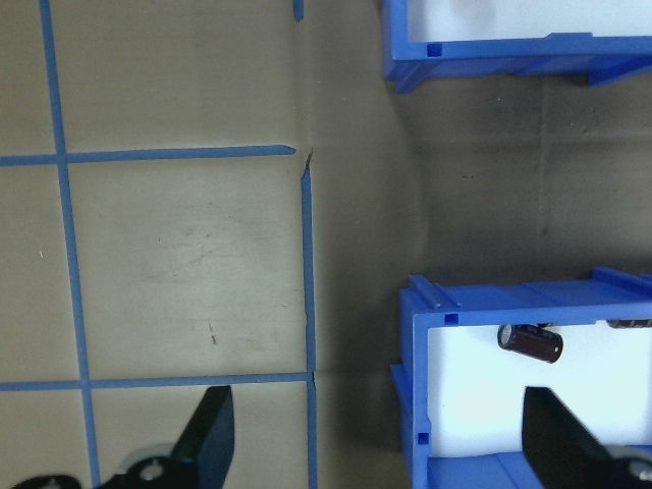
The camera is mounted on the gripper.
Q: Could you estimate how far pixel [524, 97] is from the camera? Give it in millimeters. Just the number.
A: 461
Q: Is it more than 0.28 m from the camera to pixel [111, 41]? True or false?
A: True.
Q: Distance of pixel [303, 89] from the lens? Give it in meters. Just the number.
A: 0.457
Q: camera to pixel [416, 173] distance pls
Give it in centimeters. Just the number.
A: 47.0
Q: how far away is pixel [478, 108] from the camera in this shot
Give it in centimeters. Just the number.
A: 46.2
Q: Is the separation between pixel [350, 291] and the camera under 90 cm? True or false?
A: True.
